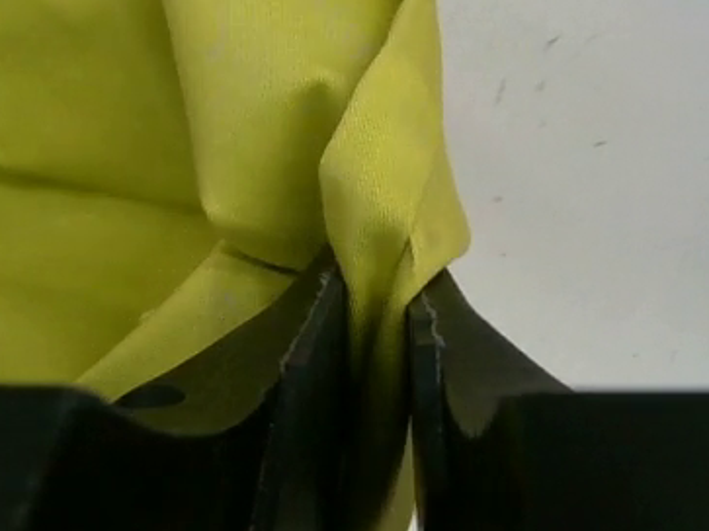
Prompt: How far are the pincers' tips from the trousers @ (256, 47) (centimetres)?
Response: 4.8 centimeters

